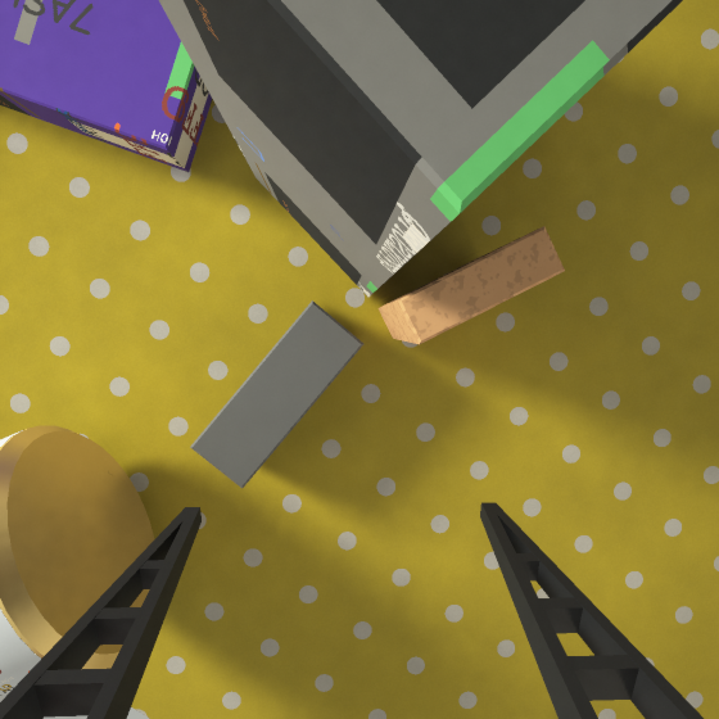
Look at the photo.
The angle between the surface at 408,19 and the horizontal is 0 deg.
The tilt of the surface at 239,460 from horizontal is 0 deg.
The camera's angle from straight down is 5 deg.
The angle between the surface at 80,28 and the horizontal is 0 deg.
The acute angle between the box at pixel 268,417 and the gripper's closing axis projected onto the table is 50 deg.
